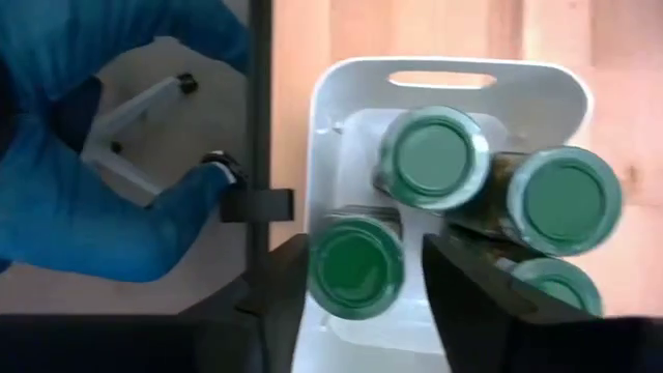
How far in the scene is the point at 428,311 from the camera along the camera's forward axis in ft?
0.808

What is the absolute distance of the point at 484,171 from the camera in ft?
0.444

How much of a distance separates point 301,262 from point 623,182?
0.253 metres

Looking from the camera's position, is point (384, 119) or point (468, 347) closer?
point (468, 347)

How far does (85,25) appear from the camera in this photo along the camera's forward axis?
1.792 feet

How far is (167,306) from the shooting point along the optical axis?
1.072m

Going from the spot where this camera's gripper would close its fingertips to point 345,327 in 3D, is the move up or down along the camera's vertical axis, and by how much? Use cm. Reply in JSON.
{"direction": "down", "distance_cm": 8.7}

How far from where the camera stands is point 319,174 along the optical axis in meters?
0.197

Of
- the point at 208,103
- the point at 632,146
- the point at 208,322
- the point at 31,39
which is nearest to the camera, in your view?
the point at 208,322

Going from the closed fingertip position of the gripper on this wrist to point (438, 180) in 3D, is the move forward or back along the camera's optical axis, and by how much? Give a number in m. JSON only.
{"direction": "forward", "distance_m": 0.026}

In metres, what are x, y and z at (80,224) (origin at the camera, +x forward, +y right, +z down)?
(0.555, -0.423, 0.060)

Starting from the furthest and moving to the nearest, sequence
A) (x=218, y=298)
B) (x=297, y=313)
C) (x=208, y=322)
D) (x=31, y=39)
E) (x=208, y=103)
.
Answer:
(x=208, y=103), (x=31, y=39), (x=297, y=313), (x=218, y=298), (x=208, y=322)

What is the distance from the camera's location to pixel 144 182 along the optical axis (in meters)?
1.022

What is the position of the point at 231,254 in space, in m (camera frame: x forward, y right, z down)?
(1.046, -0.317, 0.206)

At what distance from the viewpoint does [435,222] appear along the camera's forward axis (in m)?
0.245

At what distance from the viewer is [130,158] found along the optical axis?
43.47 inches

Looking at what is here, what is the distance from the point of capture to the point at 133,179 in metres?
1.012

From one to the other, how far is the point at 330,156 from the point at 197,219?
598 millimetres

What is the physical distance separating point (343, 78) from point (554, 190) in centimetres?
11.4

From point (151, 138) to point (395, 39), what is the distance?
106.3cm

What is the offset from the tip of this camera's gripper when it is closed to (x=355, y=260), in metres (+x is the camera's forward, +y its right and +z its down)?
(0.031, -0.001, 0.012)

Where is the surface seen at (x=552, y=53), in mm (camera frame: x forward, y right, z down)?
(234, 155, -95)

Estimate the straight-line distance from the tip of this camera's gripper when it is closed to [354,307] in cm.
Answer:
4.4

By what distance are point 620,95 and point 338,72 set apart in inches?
8.00

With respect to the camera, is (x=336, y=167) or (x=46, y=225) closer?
(x=336, y=167)

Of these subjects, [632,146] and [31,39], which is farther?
[31,39]

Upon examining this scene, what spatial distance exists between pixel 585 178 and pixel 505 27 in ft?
0.512
